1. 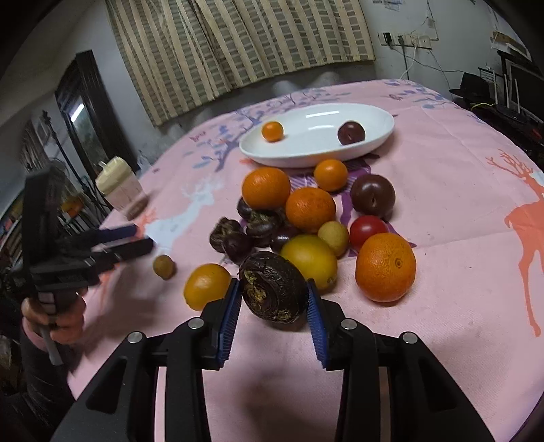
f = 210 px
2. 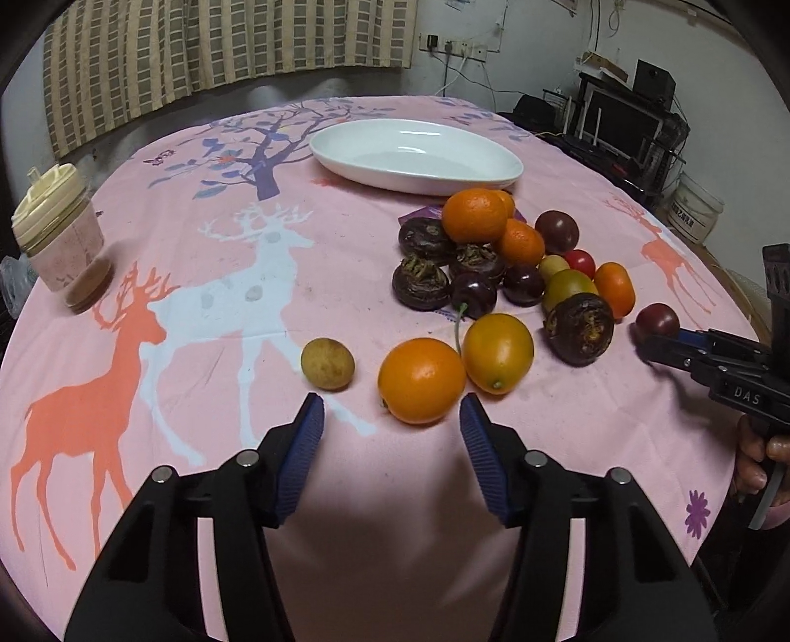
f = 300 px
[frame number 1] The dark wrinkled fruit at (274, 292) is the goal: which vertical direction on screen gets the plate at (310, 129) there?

Down.

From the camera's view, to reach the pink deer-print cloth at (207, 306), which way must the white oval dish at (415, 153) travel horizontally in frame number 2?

Left.

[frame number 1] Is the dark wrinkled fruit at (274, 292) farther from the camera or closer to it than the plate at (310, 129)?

Closer.

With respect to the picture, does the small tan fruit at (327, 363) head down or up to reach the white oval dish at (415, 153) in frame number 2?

Up.

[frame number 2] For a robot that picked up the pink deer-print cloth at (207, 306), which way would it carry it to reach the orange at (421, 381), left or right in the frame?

Right.

